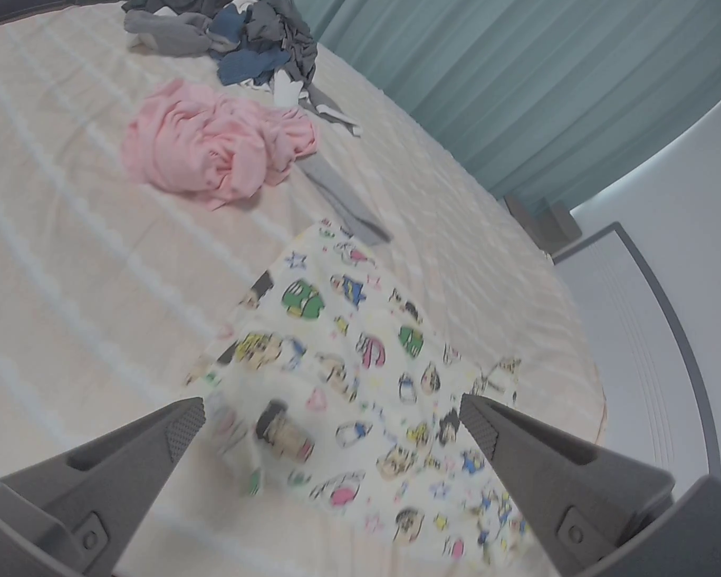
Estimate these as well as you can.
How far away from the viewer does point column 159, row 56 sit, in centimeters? 32.7 centimeters
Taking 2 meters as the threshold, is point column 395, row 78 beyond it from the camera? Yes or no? no
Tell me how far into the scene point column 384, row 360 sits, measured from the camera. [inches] 13.4 inches
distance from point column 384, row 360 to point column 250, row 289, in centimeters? 18.4 centimeters
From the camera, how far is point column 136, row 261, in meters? 0.213 meters
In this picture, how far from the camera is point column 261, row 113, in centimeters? 27.0 centimeters
